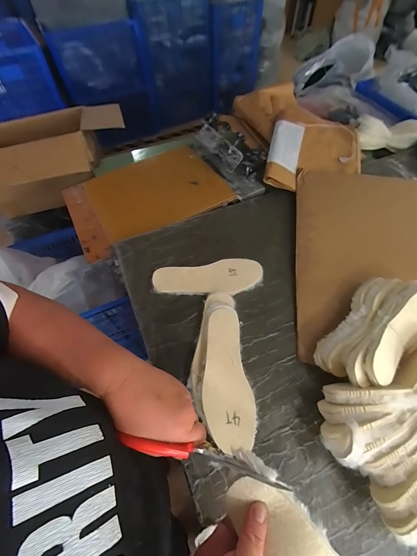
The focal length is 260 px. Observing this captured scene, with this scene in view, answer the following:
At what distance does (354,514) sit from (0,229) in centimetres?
134.0

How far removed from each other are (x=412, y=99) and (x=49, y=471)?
1.394 metres

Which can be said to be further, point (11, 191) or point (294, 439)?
point (11, 191)

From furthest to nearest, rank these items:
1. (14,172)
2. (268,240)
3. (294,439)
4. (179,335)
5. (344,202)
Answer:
(14,172)
(344,202)
(268,240)
(179,335)
(294,439)

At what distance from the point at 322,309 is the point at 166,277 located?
1.185ft

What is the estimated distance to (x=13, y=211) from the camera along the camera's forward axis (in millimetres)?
1032

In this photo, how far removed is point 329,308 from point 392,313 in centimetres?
11.7

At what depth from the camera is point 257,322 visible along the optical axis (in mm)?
578

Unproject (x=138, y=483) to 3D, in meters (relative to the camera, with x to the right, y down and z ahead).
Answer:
(-0.069, 0.201, 0.252)

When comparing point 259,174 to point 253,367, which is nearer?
point 253,367

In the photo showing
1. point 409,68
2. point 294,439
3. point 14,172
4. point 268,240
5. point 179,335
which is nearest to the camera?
point 294,439

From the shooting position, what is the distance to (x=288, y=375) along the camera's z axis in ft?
1.702

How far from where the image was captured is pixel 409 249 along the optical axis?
2.155 feet

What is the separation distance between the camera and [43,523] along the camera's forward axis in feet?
0.541

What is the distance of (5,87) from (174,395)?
7.499 ft

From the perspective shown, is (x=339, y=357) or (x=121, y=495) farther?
(x=339, y=357)

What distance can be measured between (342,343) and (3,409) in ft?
1.641

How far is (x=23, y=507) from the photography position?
0.162 metres

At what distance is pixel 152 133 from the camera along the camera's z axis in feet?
7.979

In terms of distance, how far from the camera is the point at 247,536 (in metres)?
0.228

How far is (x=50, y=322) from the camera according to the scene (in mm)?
300

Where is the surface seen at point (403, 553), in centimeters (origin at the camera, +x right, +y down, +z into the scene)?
(29.1, 40.9, 38.2)

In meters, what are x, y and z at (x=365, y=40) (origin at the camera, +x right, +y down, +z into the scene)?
(0.654, -0.986, 1.069)
